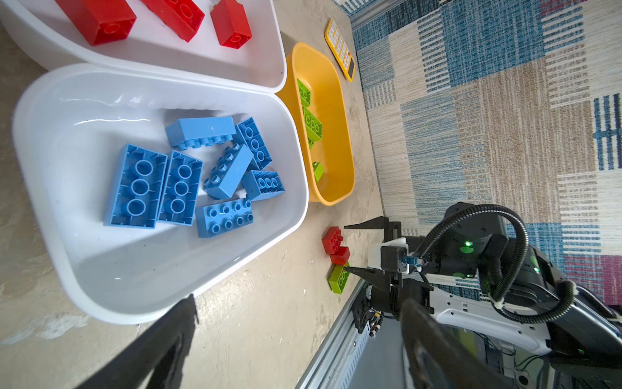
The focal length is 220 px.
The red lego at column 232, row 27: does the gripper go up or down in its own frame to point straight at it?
Up

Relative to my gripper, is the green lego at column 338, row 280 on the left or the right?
Right

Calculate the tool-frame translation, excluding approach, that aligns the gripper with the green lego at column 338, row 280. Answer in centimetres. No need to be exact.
8 cm to the right, then 26 cm down

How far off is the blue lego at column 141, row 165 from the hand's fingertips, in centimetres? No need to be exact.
18 cm

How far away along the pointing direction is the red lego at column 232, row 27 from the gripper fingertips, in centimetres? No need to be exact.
26 cm

